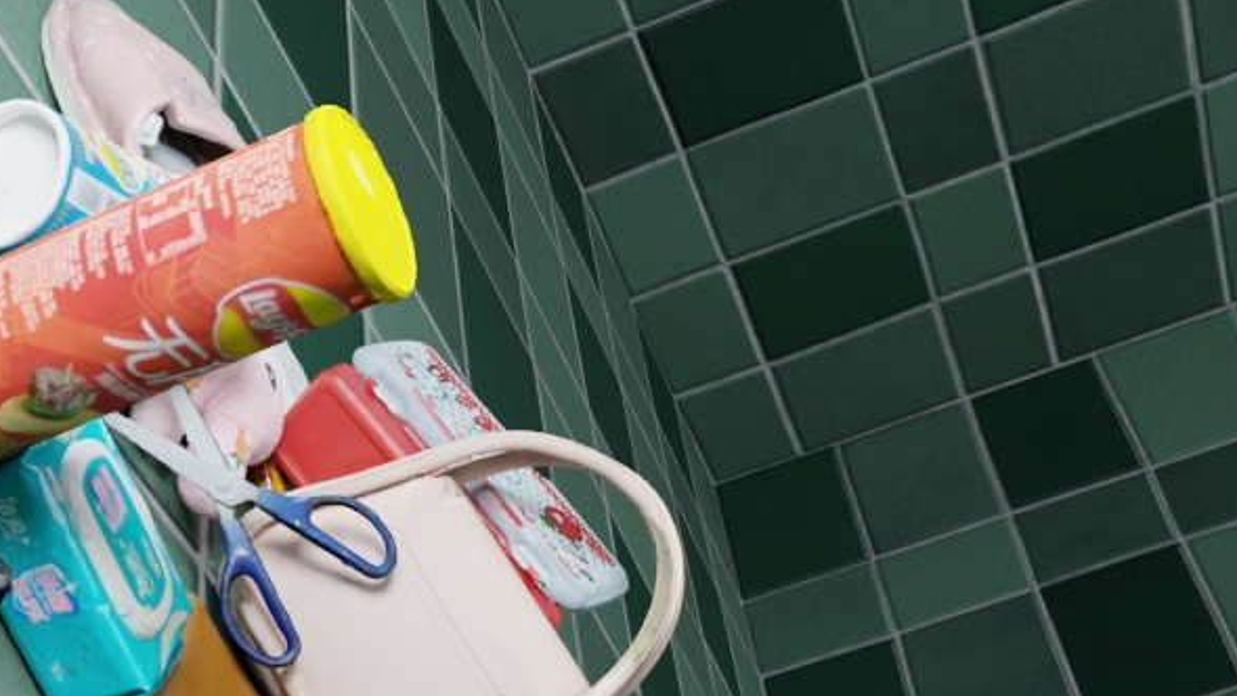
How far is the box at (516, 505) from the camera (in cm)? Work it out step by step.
Edges: (287, 411), (628, 588)
Actual size ≈ 22.0 cm
Apparent size = √((628 - 287)² + (588 - 411)²) = 384 px
Focal length ≈ 1920 px
Distance from the camera = focal length × actual size / apparent size = 1920 × 22.0 / 384 = 110.0 cm
